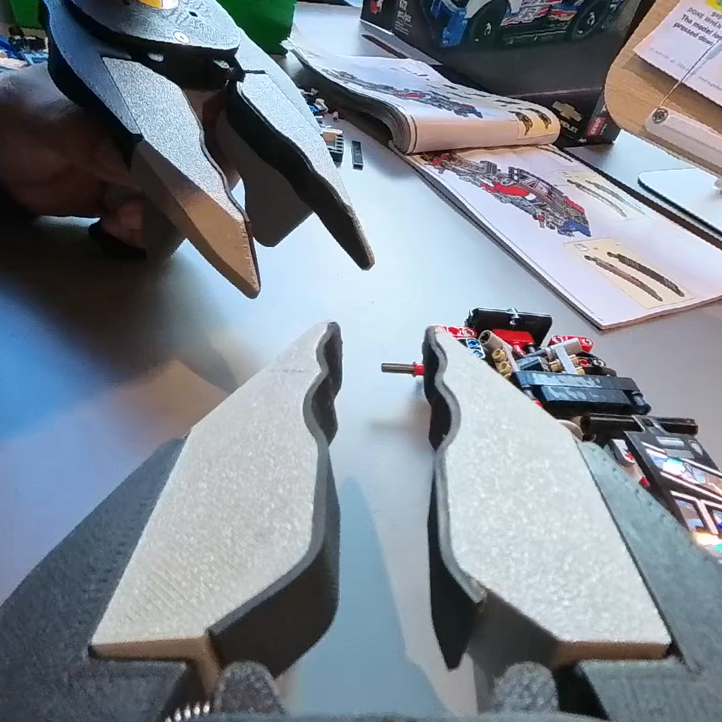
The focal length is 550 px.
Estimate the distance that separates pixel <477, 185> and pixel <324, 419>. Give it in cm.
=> I'd say 38.9 cm.
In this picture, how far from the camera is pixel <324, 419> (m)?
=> Pixel <324, 419> sits about 0.116 m away.
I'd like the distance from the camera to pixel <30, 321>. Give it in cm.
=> That's 25.8 cm.
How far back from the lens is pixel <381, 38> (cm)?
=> I'd say 79.5 cm.
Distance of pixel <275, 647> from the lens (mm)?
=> 68 mm from the camera.
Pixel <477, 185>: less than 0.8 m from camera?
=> Yes
